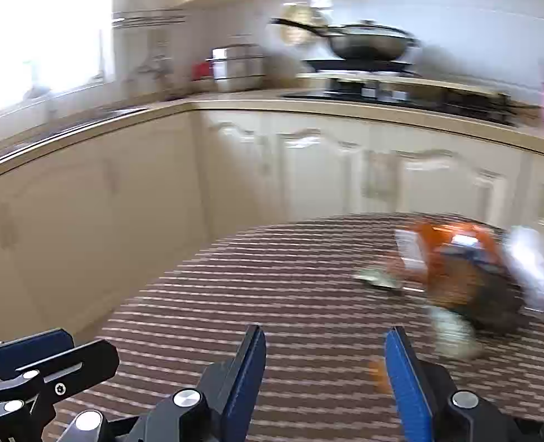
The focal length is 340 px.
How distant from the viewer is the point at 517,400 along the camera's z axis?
16.0 centimetres

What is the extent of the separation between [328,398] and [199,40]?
6.753ft

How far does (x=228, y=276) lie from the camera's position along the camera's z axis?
337 mm

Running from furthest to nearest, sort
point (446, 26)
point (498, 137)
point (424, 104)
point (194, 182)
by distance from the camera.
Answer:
point (194, 182)
point (446, 26)
point (424, 104)
point (498, 137)

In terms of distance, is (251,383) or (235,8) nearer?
(251,383)

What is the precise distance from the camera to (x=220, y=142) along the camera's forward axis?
130.8 cm

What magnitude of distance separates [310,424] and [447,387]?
0.128 m

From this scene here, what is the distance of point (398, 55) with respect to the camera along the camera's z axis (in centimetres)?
103.0

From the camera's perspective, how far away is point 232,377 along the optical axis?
0.289 feet

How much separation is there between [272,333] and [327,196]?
2.733ft

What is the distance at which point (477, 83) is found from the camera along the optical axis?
3.427ft

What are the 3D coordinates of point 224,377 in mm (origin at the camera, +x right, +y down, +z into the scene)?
(-14, 43, 88)

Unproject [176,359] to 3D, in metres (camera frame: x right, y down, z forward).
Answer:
(-0.075, 0.102, 0.237)

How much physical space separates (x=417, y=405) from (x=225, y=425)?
4.8cm

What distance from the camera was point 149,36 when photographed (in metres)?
1.586

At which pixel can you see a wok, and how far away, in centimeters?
(364,40), 98.5 centimeters

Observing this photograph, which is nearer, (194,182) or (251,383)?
(251,383)

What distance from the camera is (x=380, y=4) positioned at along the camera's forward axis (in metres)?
1.187
